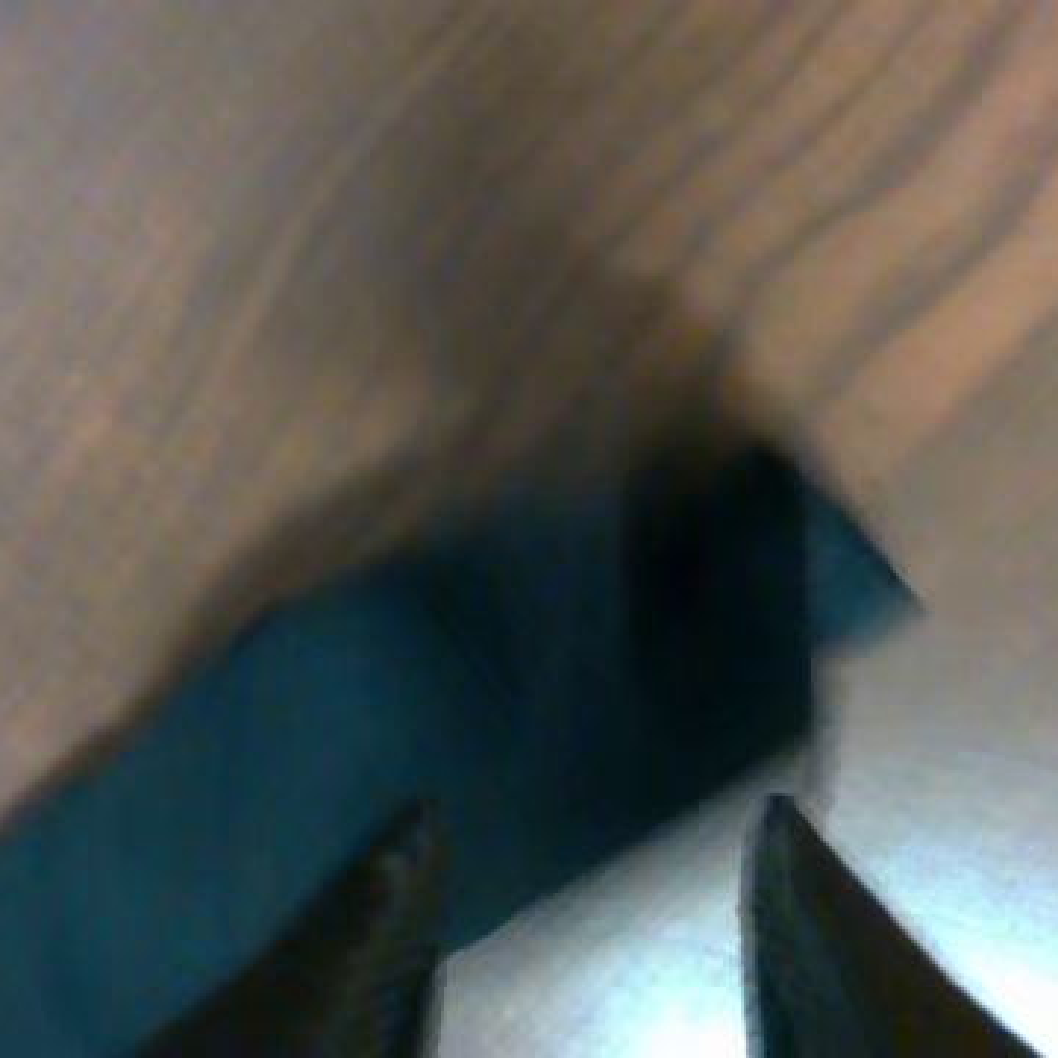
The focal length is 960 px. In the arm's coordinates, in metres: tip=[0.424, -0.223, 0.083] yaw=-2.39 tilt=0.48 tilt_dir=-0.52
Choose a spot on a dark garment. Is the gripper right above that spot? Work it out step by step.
Dark garment: at (542, 677)
Spot straight below the gripper: (669, 718)
Error right in the image ≈ -0.025 m
Error up in the image ≈ 0.007 m
Image right, in the arm's axes = (cos(yaw), sin(yaw)) = (cos(-2.39), sin(-2.39)) = (-0.731, -0.683)
Image up, in the arm's axes = (-sin(yaw), cos(yaw)) = (0.683, -0.731)
Move = error right · image right + error up · image up = -0.025 · (-0.731, -0.683) + 0.007 · (0.683, -0.731) = (0.023, 0.012) m
Target = tip + move = (0.424, -0.223) + (0.023, 0.012) = (0.447, -0.211) m
Length of the move = √(0.023² + 0.012²) = 0.026 m
Lined up (within 0.02 m)? 0.026 ≥ 0.02, so no
